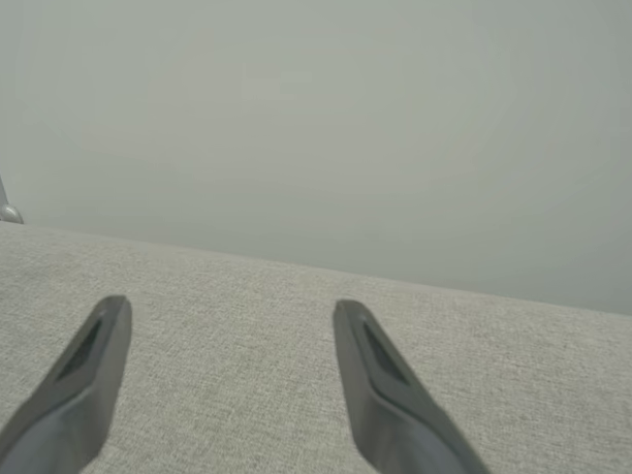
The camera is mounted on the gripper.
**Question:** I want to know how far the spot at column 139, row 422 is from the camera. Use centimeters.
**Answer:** It's about 20.9 cm away.

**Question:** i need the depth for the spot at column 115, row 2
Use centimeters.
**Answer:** Maybe 53.7 cm.

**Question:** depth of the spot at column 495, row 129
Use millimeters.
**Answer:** Approximately 486 mm.

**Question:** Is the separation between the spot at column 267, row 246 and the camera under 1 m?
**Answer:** Yes.

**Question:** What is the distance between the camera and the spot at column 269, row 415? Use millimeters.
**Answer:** The spot at column 269, row 415 sits about 222 mm away.

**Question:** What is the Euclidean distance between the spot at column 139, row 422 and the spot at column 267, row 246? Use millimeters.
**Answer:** I get 406 mm.

